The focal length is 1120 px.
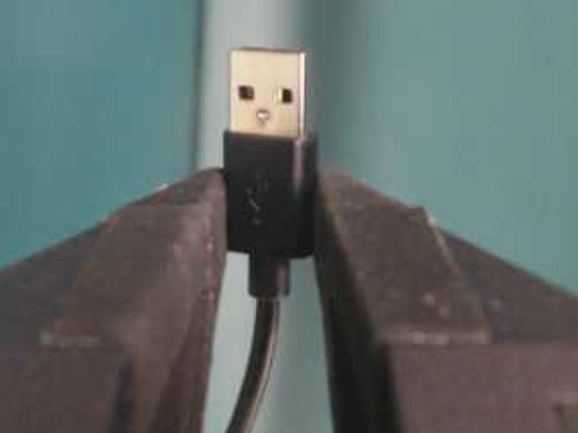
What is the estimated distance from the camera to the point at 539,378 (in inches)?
3.16

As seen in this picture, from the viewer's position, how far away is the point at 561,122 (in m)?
0.447

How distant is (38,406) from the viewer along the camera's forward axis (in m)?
0.076

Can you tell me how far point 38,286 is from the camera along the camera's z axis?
0.321ft

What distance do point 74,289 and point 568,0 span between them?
37.7 cm

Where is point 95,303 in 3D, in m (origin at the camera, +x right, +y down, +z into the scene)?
(-0.016, 0.007, 0.094)

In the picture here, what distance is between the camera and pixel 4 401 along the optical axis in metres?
0.077

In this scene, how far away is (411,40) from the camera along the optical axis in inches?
18.35

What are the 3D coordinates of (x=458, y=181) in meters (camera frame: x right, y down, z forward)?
(0.070, -0.015, 0.466)

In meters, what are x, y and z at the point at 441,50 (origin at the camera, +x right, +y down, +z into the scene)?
(0.063, -0.069, 0.462)

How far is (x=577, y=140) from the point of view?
0.445 m

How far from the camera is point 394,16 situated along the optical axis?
18.41 inches

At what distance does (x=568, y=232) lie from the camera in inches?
17.81

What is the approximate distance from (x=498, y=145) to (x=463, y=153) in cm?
1.5
